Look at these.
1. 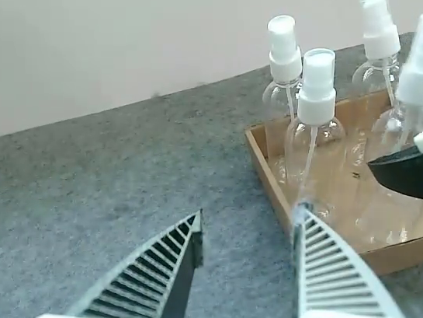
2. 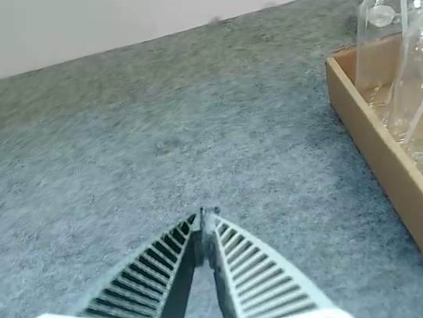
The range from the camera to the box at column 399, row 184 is 182 mm.
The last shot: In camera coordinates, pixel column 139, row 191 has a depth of 272 mm.
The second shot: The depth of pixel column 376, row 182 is 220 mm.
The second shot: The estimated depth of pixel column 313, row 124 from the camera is 269 mm.
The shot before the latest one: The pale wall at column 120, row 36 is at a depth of 443 mm.
